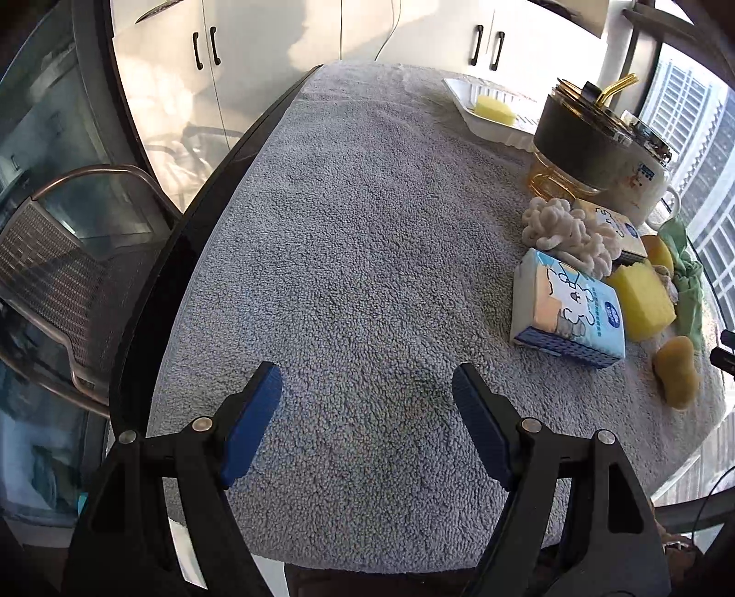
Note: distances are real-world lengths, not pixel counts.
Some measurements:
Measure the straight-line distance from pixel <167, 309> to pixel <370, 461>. approx. 0.139 m
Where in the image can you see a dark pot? <579, 138>
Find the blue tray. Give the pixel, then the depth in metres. I don't see a blue tray.
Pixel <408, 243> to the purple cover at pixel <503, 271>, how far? I can't spot any purple cover.
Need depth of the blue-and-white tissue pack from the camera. approx. 0.119 m
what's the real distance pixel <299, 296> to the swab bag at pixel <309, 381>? I can't tell, because I don't see any swab bag.
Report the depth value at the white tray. approx. 0.237 m
